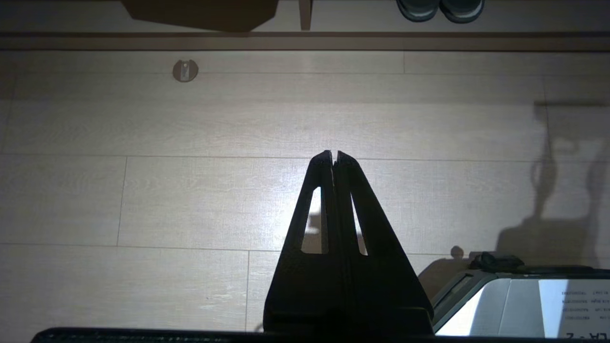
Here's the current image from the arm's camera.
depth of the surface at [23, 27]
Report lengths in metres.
0.655 metres

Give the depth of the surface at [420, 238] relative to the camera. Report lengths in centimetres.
62.8 centimetres

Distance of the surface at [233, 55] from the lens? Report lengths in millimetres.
706 millimetres

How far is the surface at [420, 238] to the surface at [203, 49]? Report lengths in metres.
0.623 metres

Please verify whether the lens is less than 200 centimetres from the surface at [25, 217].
yes

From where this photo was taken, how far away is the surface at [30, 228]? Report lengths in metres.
0.670 metres

